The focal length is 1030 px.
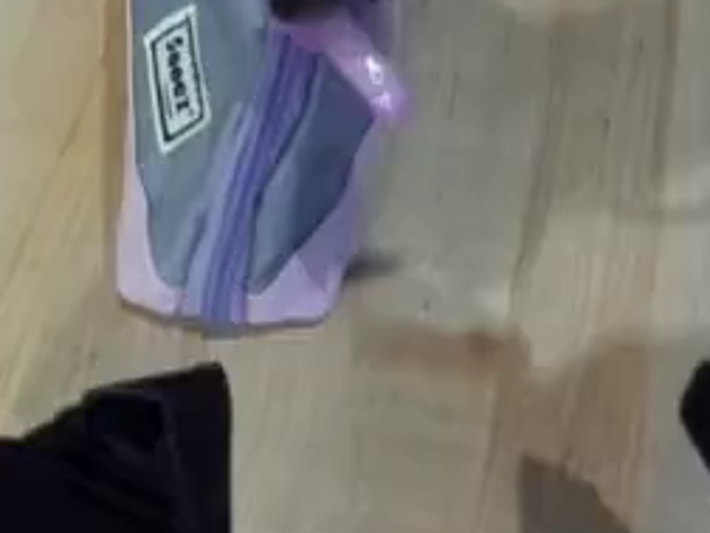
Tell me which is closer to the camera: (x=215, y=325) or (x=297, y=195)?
(x=297, y=195)

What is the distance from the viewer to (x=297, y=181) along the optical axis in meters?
0.280

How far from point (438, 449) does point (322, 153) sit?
9.9 centimetres

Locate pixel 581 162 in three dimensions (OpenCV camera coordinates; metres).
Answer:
(0.076, -0.035, 0.366)

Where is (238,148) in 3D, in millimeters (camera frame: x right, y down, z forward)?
(-30, -30, 264)

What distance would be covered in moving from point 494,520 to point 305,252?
0.318 feet

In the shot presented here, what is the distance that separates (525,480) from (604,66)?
0.516 ft

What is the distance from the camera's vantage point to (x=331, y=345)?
32.5 cm

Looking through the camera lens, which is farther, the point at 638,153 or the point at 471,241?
the point at 638,153

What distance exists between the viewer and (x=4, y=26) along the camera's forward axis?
363mm

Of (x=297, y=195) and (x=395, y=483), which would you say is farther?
(x=395, y=483)

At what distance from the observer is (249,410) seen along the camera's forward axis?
31.2 cm

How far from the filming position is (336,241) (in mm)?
324

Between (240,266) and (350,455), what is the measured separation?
0.068m

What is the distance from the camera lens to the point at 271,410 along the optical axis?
1.028ft

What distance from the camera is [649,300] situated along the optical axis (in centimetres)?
34.6

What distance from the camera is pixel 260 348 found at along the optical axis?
0.322 meters

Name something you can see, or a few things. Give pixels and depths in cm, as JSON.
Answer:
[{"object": "bag", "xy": [243, 159], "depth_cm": 26.6}]
